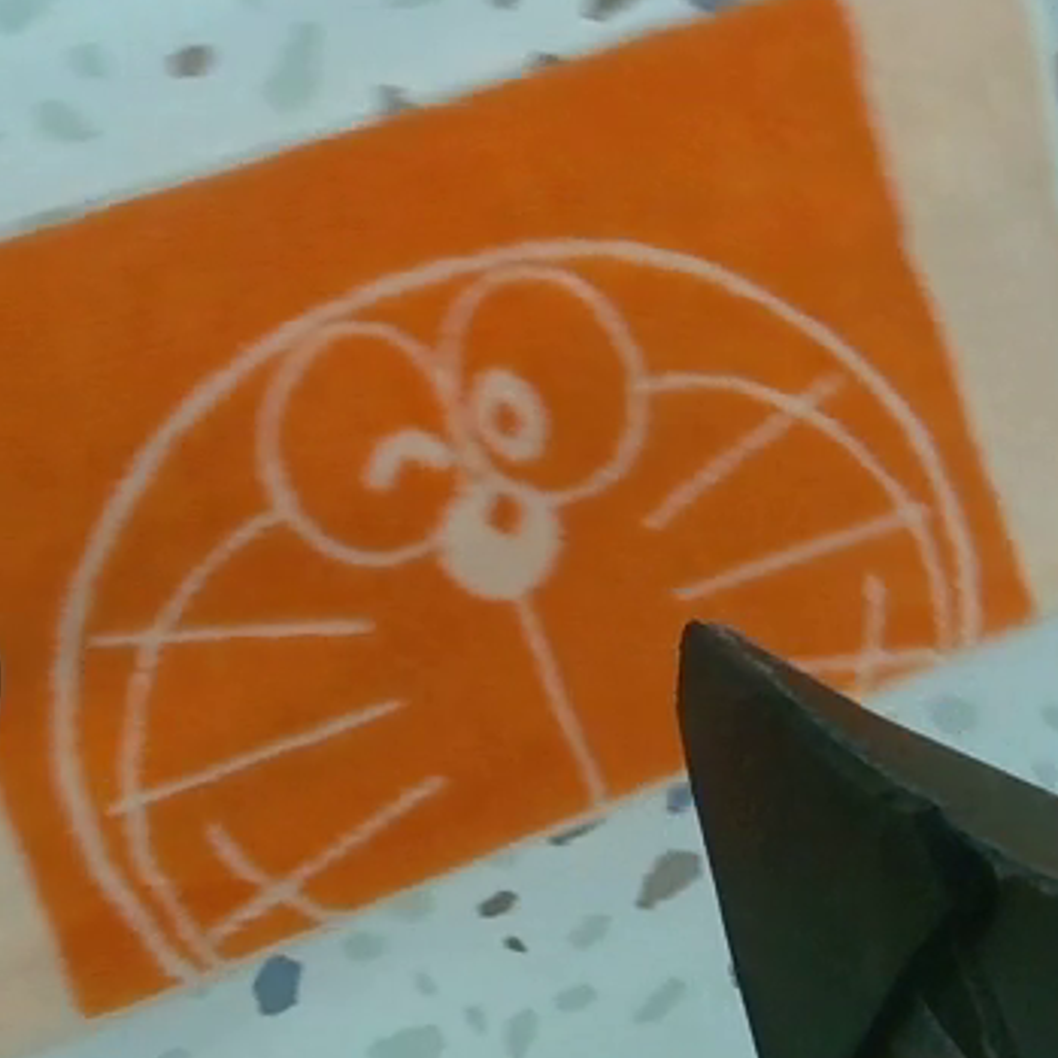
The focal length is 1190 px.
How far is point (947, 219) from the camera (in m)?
0.30
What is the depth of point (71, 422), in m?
0.27
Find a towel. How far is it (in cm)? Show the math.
Position in the image: (331, 471)
Endpoints: (296, 150), (549, 829)
Apparent size = sqrt((549 - 296)**2 + (829 - 150)**2) = 725 px
Real size ~ 17.4 cm
Distance = focal length * real size / apparent size = 1190 * 17.4 / 725 = 28.6 cm
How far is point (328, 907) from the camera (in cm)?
28.0
